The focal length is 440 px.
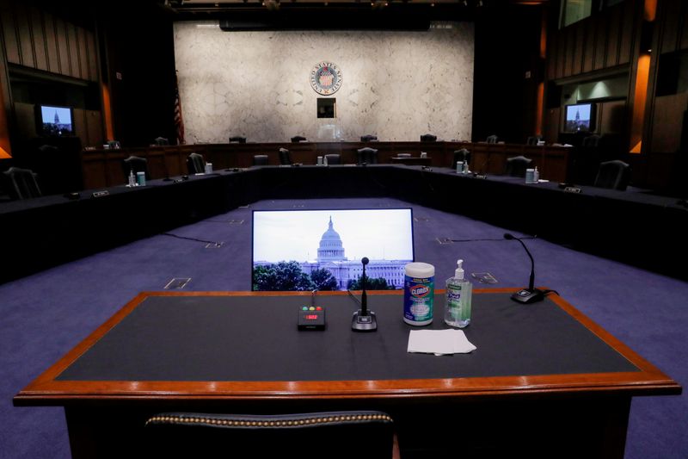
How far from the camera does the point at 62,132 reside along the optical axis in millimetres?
8961

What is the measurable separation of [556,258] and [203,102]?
10456mm

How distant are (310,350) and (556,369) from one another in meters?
0.63

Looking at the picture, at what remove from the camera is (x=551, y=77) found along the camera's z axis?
1073cm

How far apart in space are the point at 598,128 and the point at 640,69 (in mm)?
1452

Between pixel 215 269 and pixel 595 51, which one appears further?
pixel 595 51

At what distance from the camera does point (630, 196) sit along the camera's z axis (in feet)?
13.3

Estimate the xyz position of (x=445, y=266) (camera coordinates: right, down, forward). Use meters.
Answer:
(0.95, 0.35, 4.07)

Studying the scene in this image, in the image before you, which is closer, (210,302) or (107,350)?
(107,350)

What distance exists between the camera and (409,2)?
35.2 feet

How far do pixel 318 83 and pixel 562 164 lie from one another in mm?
6804

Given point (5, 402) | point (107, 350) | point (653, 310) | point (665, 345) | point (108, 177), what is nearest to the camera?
point (107, 350)

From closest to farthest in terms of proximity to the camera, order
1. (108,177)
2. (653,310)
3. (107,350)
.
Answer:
(107,350) < (653,310) < (108,177)

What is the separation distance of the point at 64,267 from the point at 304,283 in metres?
3.43

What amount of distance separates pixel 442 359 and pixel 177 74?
1268cm

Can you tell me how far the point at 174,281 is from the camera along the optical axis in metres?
3.73

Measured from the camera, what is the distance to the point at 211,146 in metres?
10.3

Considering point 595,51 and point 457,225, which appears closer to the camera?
point 457,225

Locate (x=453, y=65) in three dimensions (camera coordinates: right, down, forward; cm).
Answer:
(302, -453, 1202)

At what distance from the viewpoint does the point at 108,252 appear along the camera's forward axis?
460 cm

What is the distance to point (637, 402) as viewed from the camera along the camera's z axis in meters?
2.04

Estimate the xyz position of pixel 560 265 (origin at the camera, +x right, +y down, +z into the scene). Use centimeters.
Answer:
(202, 34, 408)

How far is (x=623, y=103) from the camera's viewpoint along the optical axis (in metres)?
8.92
